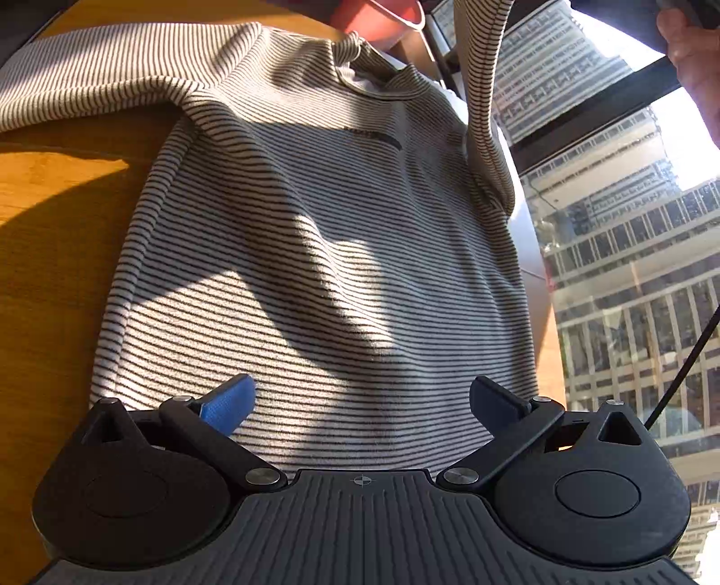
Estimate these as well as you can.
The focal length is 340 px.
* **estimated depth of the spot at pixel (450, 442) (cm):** 20.9
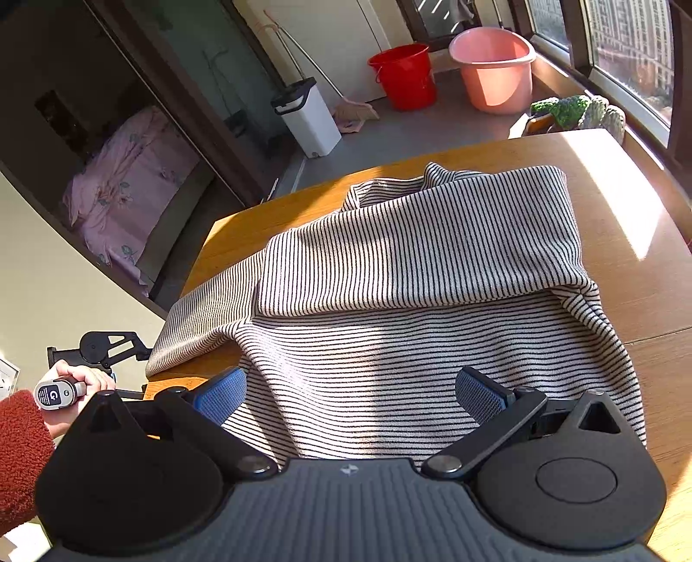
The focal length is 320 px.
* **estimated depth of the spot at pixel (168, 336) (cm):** 35.2
